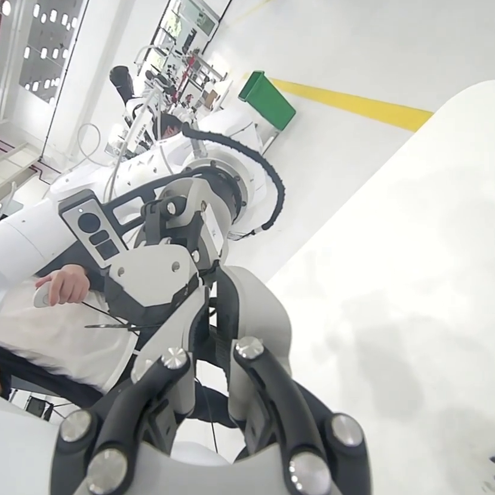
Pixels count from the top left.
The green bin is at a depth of 2.32m.
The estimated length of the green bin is 0.50m.
